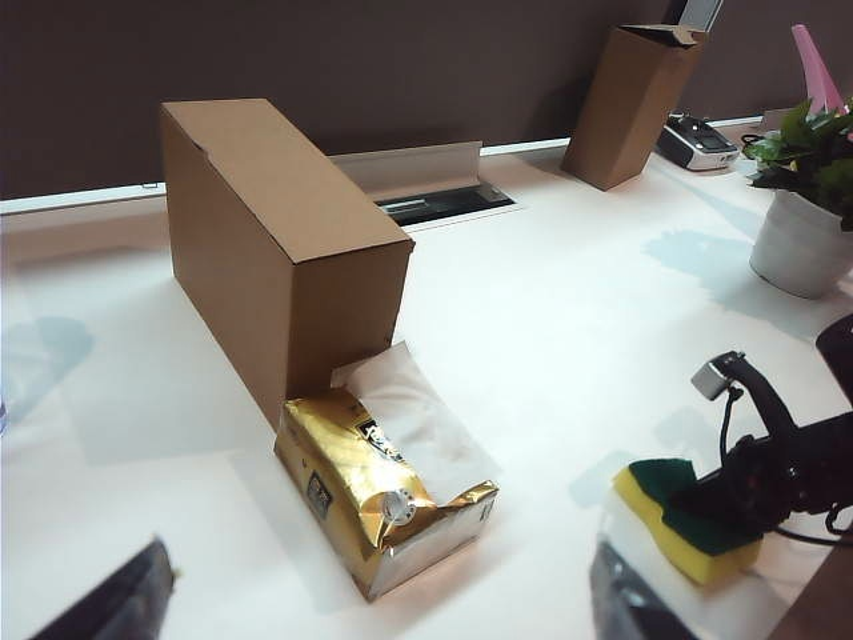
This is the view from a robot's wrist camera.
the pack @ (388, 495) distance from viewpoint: 38.2 cm
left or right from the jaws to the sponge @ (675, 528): right
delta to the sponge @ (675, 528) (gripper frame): right by 19.1 cm / down by 29.0 cm / forward by 27.3 cm
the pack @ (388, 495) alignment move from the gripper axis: left by 2.4 cm / down by 20.2 cm
